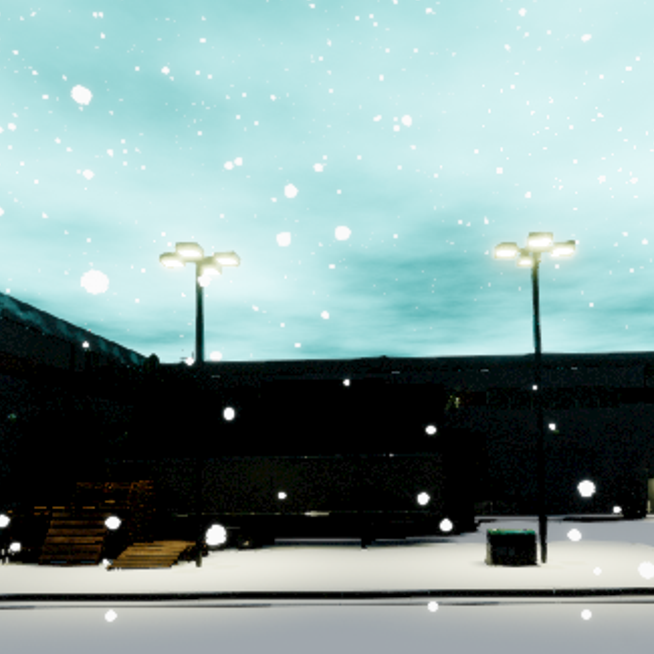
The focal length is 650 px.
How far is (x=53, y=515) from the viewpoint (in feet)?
71.7

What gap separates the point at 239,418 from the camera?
1431 inches

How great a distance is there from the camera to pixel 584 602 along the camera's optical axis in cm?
1330

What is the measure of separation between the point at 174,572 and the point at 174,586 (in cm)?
275

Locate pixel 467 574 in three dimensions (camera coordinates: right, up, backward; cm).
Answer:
(385, -684, -1645)

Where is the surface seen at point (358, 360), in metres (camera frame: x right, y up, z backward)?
(2.34, -2.72, -44.51)

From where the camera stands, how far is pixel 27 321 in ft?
104

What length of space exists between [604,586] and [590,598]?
21.8 inches

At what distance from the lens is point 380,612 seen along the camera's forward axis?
13.2m

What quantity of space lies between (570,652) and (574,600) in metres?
4.32

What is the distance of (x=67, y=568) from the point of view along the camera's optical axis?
20.3 m

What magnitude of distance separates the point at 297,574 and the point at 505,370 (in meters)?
29.0

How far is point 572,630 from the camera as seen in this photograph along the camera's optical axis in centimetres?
1090

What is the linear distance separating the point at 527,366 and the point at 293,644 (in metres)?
35.1

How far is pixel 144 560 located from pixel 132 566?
0.53m

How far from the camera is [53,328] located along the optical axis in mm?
33798

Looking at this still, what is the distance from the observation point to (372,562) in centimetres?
1956

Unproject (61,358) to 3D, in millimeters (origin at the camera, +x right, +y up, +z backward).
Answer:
(-13261, -2067, -34681)
